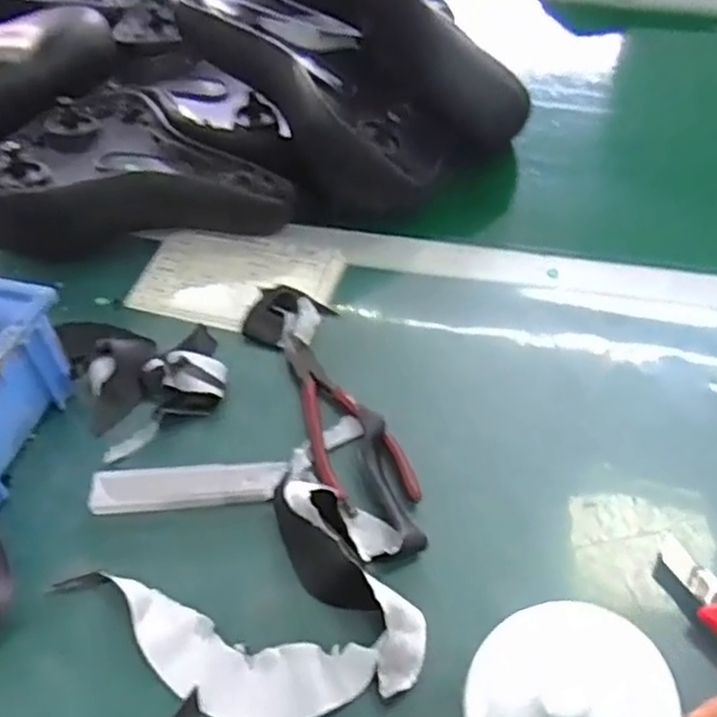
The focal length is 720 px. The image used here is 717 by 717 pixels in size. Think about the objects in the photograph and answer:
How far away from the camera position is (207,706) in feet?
1.210

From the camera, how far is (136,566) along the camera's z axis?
0.432m

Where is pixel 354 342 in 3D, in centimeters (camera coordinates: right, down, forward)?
(-0.2, -1.1, 56.3)

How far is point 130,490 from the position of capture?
1.495 ft

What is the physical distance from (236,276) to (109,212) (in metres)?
0.106

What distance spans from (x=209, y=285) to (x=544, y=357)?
10.64 inches

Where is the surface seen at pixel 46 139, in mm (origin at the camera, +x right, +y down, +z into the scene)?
(-271, -188, 669)

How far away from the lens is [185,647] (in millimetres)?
390

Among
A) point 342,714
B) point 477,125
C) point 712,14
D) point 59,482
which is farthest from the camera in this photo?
point 712,14

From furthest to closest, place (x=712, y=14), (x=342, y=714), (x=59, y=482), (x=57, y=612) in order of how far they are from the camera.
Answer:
(x=712, y=14)
(x=59, y=482)
(x=57, y=612)
(x=342, y=714)

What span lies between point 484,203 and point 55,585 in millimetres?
553

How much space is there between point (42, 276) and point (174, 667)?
0.362m

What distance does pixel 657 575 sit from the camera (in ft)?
1.364

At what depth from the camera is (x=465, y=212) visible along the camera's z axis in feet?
2.508

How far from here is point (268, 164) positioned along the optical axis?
2.091 ft

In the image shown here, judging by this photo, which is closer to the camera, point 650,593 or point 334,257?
point 650,593

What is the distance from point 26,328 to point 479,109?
1.493 feet

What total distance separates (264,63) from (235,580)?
0.411 meters

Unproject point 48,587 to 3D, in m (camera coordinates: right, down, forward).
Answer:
(-0.178, 0.133, 0.414)

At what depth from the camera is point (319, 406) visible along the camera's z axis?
50.2 centimetres

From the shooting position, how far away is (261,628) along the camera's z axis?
15.75 inches

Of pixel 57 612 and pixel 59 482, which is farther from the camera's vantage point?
pixel 59 482

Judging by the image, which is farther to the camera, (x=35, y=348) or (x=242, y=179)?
(x=242, y=179)
